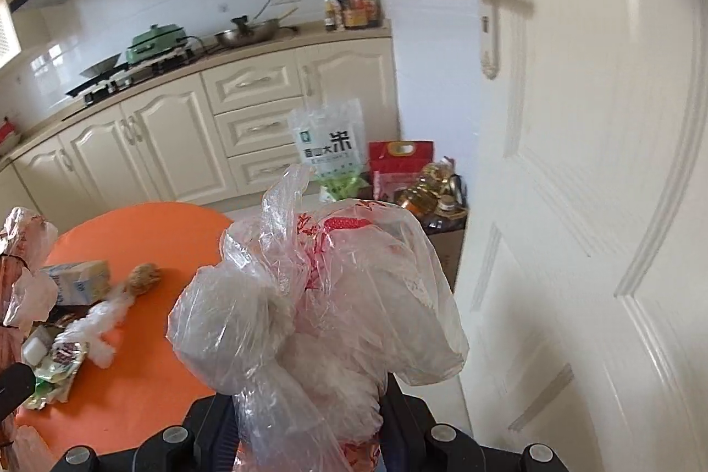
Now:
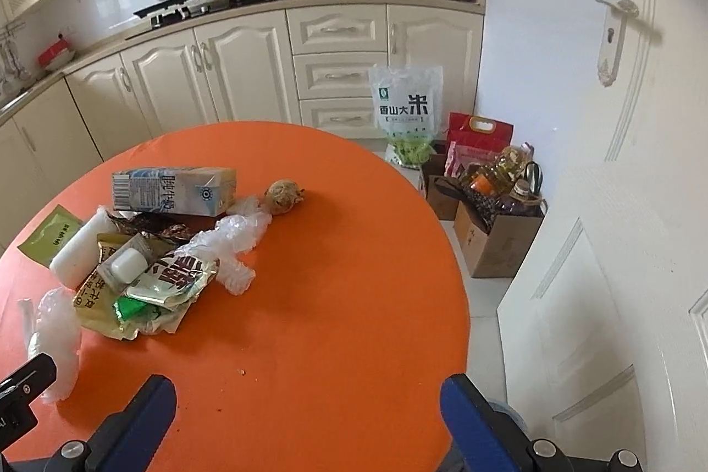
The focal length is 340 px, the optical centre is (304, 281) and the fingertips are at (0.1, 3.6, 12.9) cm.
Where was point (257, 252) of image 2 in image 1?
[120, 330]
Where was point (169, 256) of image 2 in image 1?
[54, 342]
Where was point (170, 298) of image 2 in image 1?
[55, 376]
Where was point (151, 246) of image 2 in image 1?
[51, 334]
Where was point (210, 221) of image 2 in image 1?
[86, 309]
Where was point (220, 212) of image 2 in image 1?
[95, 300]
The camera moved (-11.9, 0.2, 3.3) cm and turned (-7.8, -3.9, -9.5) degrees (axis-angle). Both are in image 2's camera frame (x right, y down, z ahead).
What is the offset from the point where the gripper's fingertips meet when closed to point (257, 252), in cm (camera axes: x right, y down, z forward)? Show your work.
In image 1: (120, 330)
Lens distortion: too large to triangulate
Depth ≈ 27.1 cm
Right of the camera = (x - centre x) * depth / focal length = (257 - 304) * 27.1 / 340 = -3.7 cm
Down from the camera = (y - centre y) * depth / focal length = (252 - 281) * 27.1 / 340 = -2.3 cm
From the fingertips = (right, down, depth) - fingertips = (-3.7, -2.3, 27.1) - (0.1, 3.6, 12.9) = (-3.8, -5.9, 14.2) cm
Between the fingers? no
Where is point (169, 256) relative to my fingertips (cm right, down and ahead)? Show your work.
In image 1: (54, 342)
Lens distortion: too large to triangulate
Depth ≈ 24.7 cm
Right of the camera ≈ -10.5 cm
Down from the camera ≈ -2.0 cm
From the fingertips = (right, down, depth) - fingertips = (-10.5, -2.0, 24.7) - (0.1, 3.6, 12.9) = (-10.6, -5.6, 11.8) cm
Between the fingers? no
